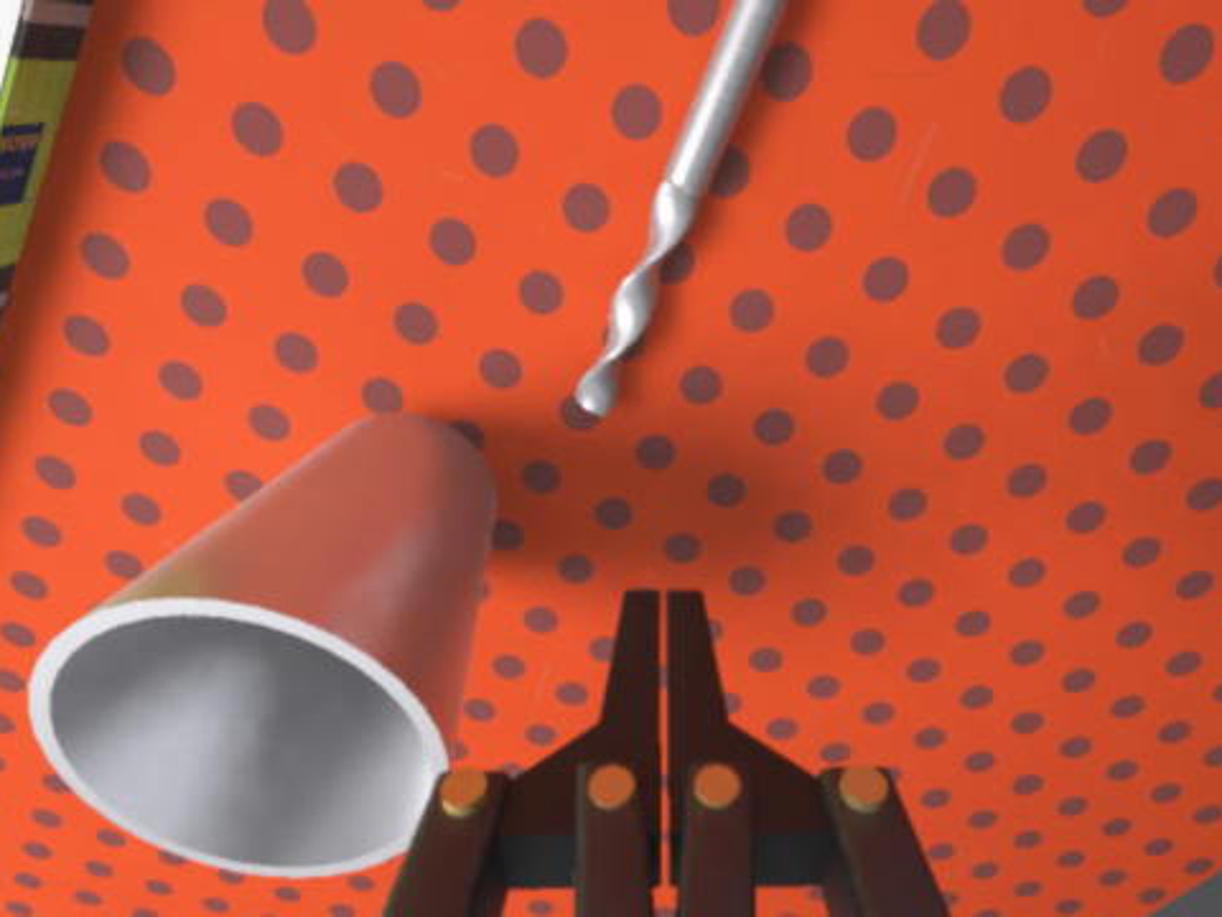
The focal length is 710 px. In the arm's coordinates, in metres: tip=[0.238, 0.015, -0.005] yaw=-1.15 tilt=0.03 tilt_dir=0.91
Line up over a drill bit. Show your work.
Drill bit: at (686, 182)
Spot straight below the gripper: (666, 394)
Gap right in the picture ≈ 0.004 m
Gap up in the picture ≈ 0.052 m
Picture right, in the arm's axes = (cos(yaw), sin(yaw)) = (cos(-1.15), sin(-1.15)) = (0.408, -0.913)
Picture up, in the arm's axes = (-sin(yaw), cos(yaw)) = (0.913, 0.408)
Move = gap right × picture right + gap up × picture up = 0.004 × (0.408, -0.913) + 0.052 × (0.913, 0.408) = (0.049, 0.018) m
Goal = tip + move = (0.238, 0.015) + (0.049, 0.018) = (0.287, 0.033) m
Length of the move = √(0.049² + 0.018²) = 0.052 m
Lined up to begin with (within 0.02 m)? 0.052 ≥ 0.02, so no
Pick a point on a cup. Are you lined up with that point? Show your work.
Cup: at (278, 706)
Spot straight below the gripper: (666, 394)
Gap right in the picture ≈ -0.085 m
Gap up in the picture ≈ -0.050 m
Picture right, in the arm's axes = (cos(yaw), sin(yaw)) = (cos(-1.15), sin(-1.15)) = (0.408, -0.913)
Picture up, in the arm's axes = (-sin(yaw), cos(yaw)) = (0.913, 0.408)
Move = gap right × picture right + gap up × picture up = -0.085 × (0.408, -0.913) + (-0.050) × (0.913, 0.408) = (-0.080, 0.057) m
Goal = tip + move = (0.238, 0.015) + (-0.080, 0.057) = (0.158, 0.072) m
Length of the move = √((-0.080)² + 0.057²) = 0.098 m
Lined up (within 0.02 m)? 0.098 ≥ 0.02, so no
